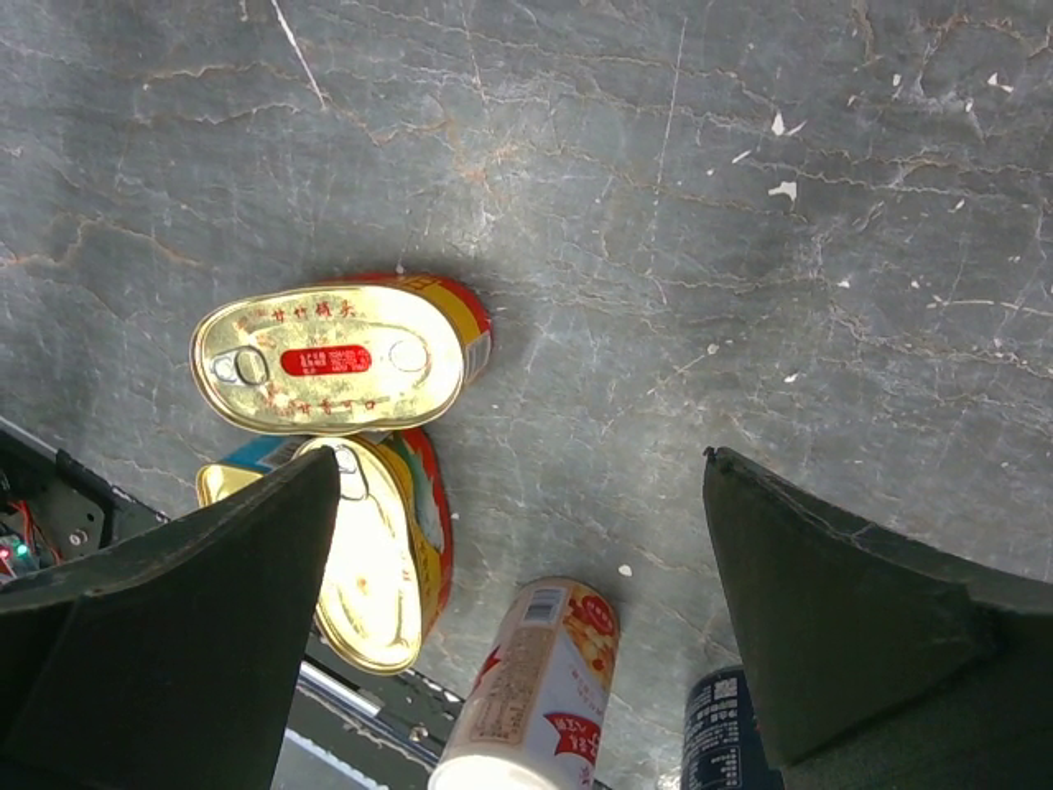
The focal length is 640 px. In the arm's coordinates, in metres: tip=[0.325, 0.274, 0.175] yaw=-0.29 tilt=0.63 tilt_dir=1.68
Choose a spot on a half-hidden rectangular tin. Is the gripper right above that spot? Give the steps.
Half-hidden rectangular tin: pixel (389, 566)
Where the gripper would land: (617, 327)
Error right in the picture ≈ -0.109 m
Error up in the picture ≈ -0.127 m
Picture right, in the arm's axes = (cos(yaw), sin(yaw)) = (cos(-0.29), sin(-0.29)) = (0.958, -0.286)
Picture up, in the arm's axes = (-sin(yaw), cos(yaw)) = (0.286, 0.958)
Move = error right · picture right + error up · picture up = -0.109 · (0.958, -0.286) + (-0.127) · (0.286, 0.958) = (-0.141, -0.090) m
New position = tip + move = (0.325, 0.274) + (-0.141, -0.090) = (0.184, 0.184) m
Length of the move = √((-0.141)² + (-0.090)²) = 0.167 m
Lined up (within 0.02 m)? 0.167 ≥ 0.02, so no
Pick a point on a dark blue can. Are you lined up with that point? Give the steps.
Dark blue can: pixel (721, 739)
Where the gripper would land: (617, 327)
Error right in the picture ≈ 0.064 m
Error up in the picture ≈ -0.191 m
Picture right, in the arm's axes = (cos(yaw), sin(yaw)) = (cos(-0.29), sin(-0.29)) = (0.958, -0.286)
Picture up, in the arm's axes = (-sin(yaw), cos(yaw)) = (0.286, 0.958)
Move = error right · picture right + error up · picture up = 0.064 · (0.958, -0.286) + (-0.191) · (0.286, 0.958) = (0.007, -0.201) m
New position = tip + move = (0.325, 0.274) + (0.007, -0.201) = (0.332, 0.073) m
Length of the move = √(0.007² + (-0.201)²) = 0.201 m
Lined up (within 0.02 m)? 0.201 ≥ 0.02, so no
